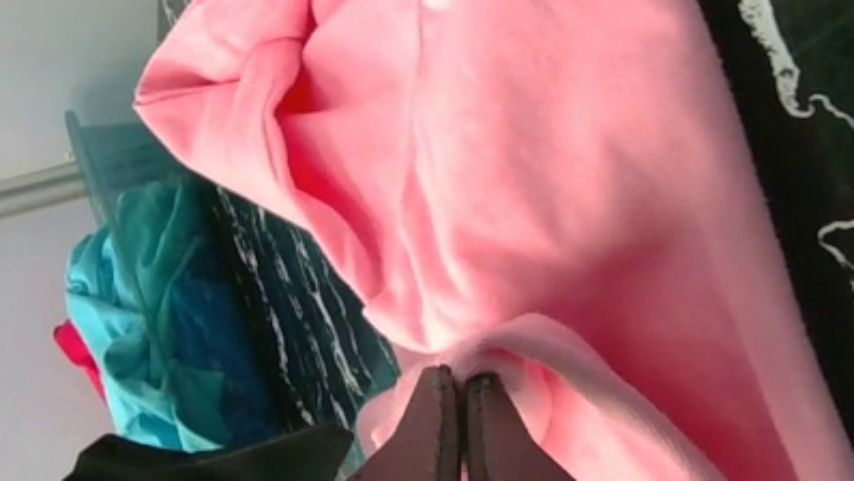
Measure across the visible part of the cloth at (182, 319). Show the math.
True size ≈ 11.7 cm
Edges: (88, 351), (234, 302)
Apparent size = √((234 - 88)² + (351 - 302)²) = 154 px
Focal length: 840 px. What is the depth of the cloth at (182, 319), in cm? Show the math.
Depth = focal length × true size / apparent size = 840 × 11.7 / 154 = 63.8 cm
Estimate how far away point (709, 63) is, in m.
0.145
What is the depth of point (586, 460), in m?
0.159
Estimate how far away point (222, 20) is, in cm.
24.3
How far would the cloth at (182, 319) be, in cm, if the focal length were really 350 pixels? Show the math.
Depth = focal length × true size / apparent size = 350 × 11.7 / 154 = 26.6 cm
